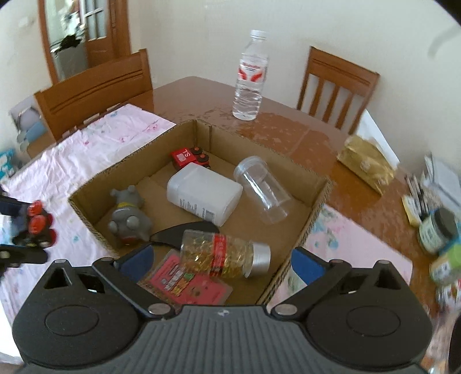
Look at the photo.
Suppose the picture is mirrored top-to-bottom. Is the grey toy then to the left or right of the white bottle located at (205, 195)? Left.
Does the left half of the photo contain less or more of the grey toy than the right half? More.
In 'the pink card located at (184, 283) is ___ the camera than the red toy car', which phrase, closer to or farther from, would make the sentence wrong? Farther from.
